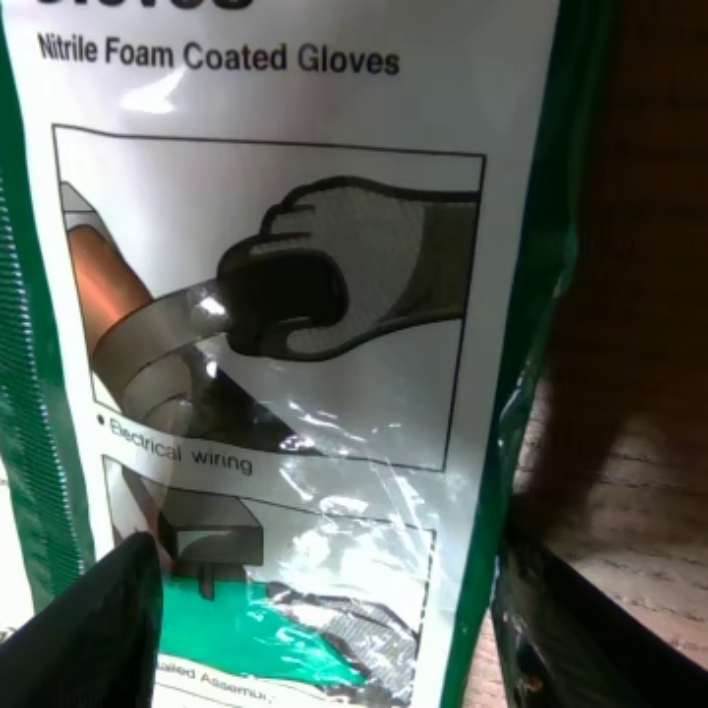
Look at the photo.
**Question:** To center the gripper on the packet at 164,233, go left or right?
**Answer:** Left.

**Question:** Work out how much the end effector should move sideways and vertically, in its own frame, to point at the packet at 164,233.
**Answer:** Left by 1.9 cm and up by 5.2 cm.

